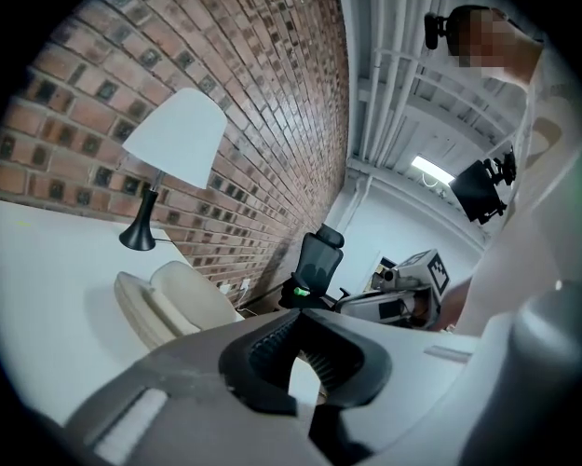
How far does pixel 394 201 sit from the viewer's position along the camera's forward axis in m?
2.628

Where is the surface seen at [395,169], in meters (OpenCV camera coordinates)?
(2.131, -1.332, 2.348)

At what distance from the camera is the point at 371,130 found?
160.3cm

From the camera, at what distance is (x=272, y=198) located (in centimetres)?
90.9

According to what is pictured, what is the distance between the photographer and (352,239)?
2758mm

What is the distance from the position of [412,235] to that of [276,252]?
9.734ft

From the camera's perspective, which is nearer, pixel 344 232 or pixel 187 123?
pixel 187 123

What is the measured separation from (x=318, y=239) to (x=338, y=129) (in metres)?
1.200

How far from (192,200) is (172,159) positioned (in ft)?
0.960

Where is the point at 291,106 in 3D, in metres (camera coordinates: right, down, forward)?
(0.000, -0.668, 0.601)

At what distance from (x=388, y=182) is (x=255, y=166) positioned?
2.618 m

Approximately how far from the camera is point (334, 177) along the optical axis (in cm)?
207.7

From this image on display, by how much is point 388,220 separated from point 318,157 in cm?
234.4

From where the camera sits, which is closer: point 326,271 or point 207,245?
point 207,245

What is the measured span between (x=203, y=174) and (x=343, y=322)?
1.201 ft

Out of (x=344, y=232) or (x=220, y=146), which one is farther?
(x=344, y=232)

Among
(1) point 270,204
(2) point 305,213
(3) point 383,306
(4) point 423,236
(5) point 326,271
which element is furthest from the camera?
(4) point 423,236

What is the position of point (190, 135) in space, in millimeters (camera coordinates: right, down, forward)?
(-192, -187, 207)

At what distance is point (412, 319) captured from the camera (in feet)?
0.468

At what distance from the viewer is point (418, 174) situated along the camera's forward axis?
6.649ft

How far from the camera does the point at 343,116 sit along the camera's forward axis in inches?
46.34

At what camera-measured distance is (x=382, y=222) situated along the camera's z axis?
104.40 inches

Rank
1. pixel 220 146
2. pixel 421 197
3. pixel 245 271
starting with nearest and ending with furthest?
pixel 220 146, pixel 245 271, pixel 421 197
